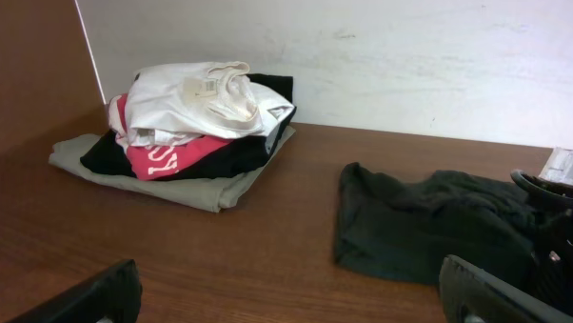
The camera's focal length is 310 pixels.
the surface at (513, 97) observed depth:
21 inches.
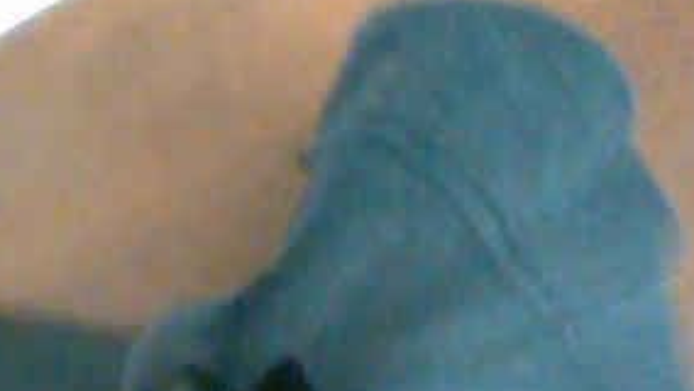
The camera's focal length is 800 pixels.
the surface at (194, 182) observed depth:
15 inches.
